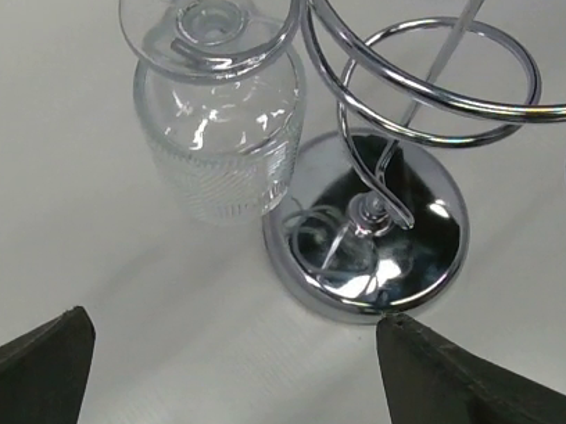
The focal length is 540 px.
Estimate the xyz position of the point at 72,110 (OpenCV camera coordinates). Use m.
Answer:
(-0.162, -0.078, 0.418)

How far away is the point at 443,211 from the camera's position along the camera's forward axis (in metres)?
0.398

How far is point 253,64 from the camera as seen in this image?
0.592 ft

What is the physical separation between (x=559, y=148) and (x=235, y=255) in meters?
0.274

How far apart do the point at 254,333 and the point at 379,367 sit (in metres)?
0.087

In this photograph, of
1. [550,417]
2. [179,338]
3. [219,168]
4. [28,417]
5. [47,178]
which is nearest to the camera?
[550,417]

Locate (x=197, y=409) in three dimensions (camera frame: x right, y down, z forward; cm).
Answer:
(-5.5, 12.7, 33.8)

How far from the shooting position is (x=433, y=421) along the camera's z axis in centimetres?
10.5

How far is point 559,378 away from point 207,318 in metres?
0.244

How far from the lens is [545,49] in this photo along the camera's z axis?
19.23 inches

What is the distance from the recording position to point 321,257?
0.368 m

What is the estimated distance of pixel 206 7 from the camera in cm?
18.6

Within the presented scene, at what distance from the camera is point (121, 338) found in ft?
1.151

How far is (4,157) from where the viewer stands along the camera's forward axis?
1.299 feet

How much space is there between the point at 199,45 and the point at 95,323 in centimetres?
23.7

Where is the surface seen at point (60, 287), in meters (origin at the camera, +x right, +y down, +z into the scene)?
(-0.153, 0.052, 0.360)

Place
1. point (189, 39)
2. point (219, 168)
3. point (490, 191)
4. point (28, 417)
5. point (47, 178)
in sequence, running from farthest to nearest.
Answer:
point (490, 191) > point (47, 178) > point (219, 168) > point (189, 39) > point (28, 417)

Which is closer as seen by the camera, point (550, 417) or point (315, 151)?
point (550, 417)

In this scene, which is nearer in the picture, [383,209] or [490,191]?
[383,209]

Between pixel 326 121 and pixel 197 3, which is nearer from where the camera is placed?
pixel 197 3

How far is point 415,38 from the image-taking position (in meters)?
0.479

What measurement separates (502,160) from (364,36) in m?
0.153
